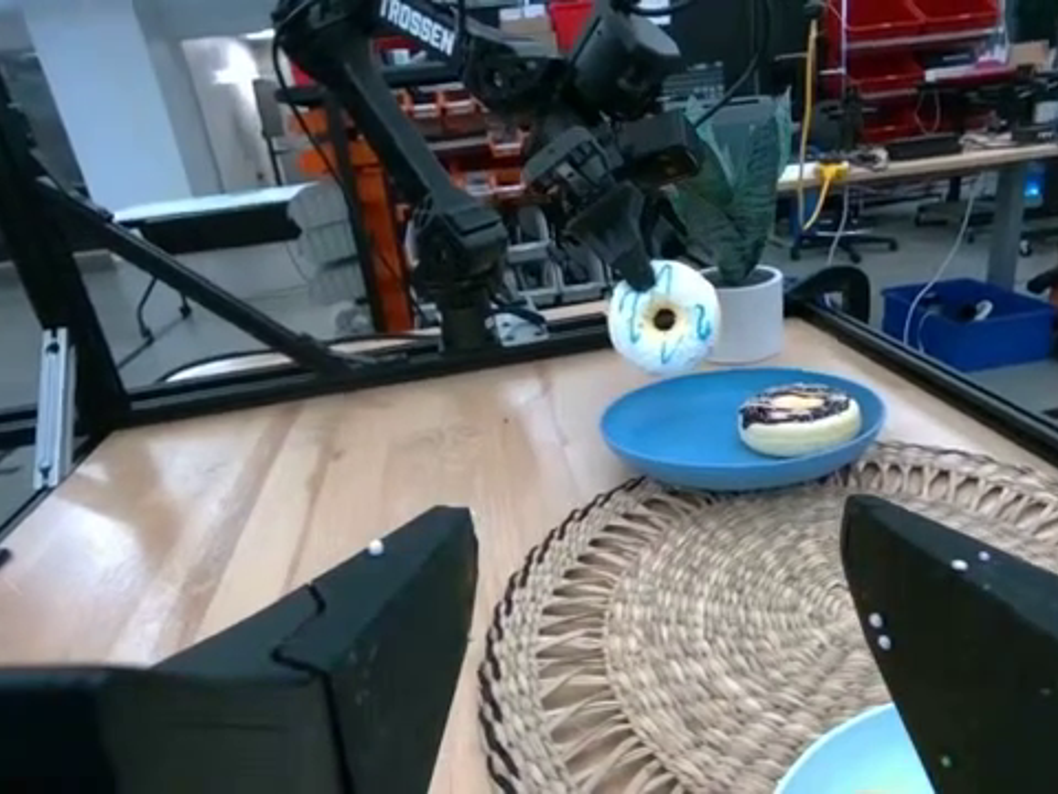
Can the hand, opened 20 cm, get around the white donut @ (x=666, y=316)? yes
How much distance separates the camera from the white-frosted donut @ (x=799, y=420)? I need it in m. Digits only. 0.469
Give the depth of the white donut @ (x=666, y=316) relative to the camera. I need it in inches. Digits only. 20.6
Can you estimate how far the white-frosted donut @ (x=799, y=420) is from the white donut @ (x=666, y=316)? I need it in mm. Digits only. 123
